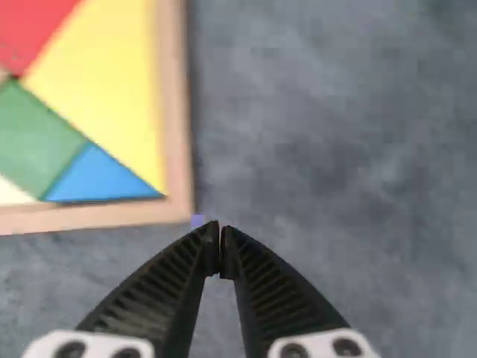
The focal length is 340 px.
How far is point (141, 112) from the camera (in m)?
0.130
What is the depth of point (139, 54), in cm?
12.4
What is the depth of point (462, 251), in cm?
16.3
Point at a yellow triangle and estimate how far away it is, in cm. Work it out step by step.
Position in the image: (93, 74)
Opposite edges: (43, 100), (159, 94)
Size in the image = √((159 - 43)² + (100 - 94)²) = 116 px
Real size ≈ 4.3 cm
Distance from the camera = focal length × real size / size in the image = 340 × 4.3 / 116 = 12.6 cm
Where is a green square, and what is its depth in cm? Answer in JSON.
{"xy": [39, 142], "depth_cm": 12.9}
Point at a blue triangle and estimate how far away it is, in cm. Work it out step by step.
Position in the image: (95, 177)
Opposite edges: (99, 148), (102, 200)
Size in the image = √((102 - 99)² + (200 - 148)²) = 52 px
Real size ≈ 2.2 cm
Distance from the camera = focal length × real size / size in the image = 340 × 2.2 / 52 = 14.4 cm
